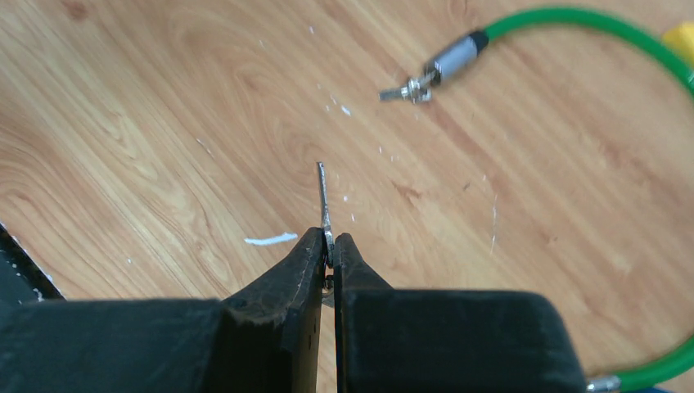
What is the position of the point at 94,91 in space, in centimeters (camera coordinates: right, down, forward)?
(-16.5, -6.8, 23.0)

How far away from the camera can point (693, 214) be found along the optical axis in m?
0.289

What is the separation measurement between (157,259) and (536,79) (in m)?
0.318

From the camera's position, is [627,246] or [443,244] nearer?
[443,244]

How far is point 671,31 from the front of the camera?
320 millimetres

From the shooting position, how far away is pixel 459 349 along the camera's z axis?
0.031 metres

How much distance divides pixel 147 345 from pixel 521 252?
270mm

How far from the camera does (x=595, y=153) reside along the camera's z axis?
11.26 inches

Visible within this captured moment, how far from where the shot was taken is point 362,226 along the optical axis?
240 mm

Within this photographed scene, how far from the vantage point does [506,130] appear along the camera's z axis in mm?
276

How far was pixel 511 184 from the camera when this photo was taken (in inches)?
10.49

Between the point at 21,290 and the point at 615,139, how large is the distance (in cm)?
43.4

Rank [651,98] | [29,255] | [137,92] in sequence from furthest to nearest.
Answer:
1. [651,98]
2. [137,92]
3. [29,255]

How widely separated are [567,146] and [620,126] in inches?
2.35

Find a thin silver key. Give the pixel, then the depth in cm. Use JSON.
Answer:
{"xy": [322, 192], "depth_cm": 23.9}

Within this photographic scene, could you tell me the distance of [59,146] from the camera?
21.9 cm

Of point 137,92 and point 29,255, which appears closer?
point 29,255

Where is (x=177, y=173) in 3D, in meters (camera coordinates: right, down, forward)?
(-0.108, -0.013, 0.227)
